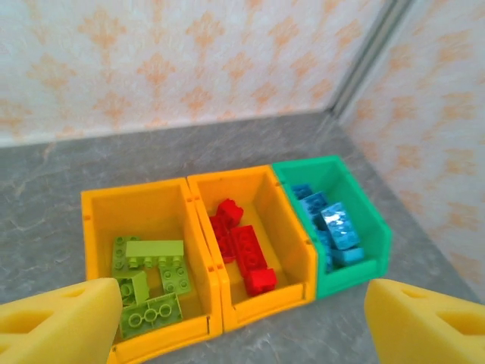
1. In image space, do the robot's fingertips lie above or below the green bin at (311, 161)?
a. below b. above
a. below
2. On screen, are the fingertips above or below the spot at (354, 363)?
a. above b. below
a. above
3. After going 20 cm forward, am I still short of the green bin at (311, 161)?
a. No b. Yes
b. Yes
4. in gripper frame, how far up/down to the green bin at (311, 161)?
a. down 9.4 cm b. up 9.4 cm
a. down 9.4 cm
